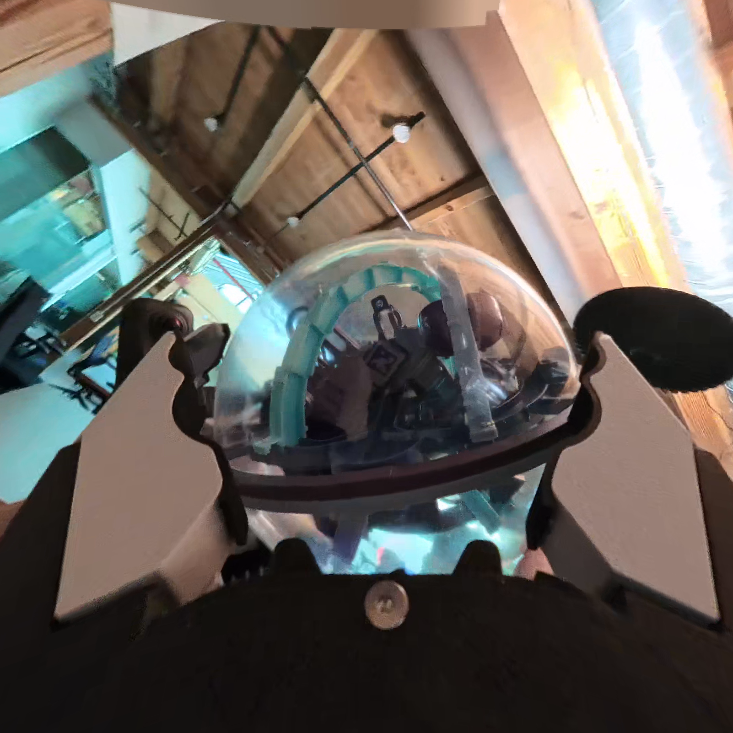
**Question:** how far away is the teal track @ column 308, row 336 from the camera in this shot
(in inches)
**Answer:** 4.9 in or so.

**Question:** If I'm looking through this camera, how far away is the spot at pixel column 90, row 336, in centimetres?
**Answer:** The depth is 473.3 cm.

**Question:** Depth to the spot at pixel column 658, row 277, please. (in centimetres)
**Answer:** About 182.3 cm from the camera.

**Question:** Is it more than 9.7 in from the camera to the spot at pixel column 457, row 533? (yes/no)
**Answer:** no

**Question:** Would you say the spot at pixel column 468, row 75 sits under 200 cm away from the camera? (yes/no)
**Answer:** yes

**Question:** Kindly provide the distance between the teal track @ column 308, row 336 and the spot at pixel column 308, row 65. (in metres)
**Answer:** Close to 3.653 m.

